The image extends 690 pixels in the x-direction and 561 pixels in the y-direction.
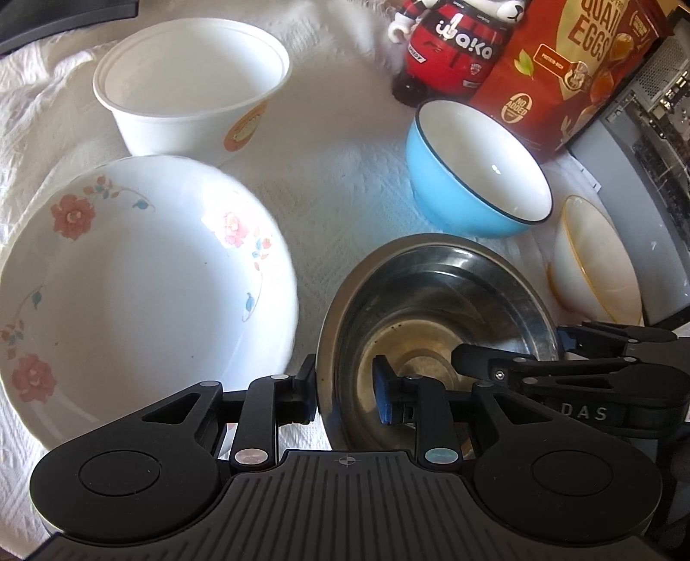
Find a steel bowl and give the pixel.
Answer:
(436,302)

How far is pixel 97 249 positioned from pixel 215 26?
203 mm

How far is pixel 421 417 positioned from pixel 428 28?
0.36 meters

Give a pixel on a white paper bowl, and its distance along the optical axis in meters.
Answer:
[190,82], 0.207 meters

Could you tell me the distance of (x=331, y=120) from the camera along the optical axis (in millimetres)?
286

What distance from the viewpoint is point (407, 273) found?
0.17 metres

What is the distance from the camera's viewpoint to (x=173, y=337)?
0.17 metres

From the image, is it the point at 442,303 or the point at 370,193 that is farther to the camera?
the point at 370,193

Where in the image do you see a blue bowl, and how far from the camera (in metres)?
(479, 173), 0.285 metres

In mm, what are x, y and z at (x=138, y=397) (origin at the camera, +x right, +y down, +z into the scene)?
(-111, 60, 140)

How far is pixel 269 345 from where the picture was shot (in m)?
0.16

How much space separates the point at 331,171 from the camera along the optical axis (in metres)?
0.26

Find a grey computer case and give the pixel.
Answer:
[647,173]

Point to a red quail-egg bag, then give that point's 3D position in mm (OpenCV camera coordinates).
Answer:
[574,65], at (249, -238, 222)

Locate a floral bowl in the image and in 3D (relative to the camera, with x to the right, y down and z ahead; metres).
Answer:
(142, 276), at (-0.122, -0.005, 0.168)

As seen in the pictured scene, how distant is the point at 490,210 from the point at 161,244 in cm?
21.4

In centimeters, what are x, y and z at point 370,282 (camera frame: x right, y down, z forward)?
(1.2, -0.1, 15.0)

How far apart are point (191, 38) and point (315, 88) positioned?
14.1cm

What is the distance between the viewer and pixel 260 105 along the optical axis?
185mm

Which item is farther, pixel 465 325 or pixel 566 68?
pixel 566 68

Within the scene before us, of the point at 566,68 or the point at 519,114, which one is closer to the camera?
the point at 566,68

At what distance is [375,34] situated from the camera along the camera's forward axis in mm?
309

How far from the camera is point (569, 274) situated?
0.766 ft
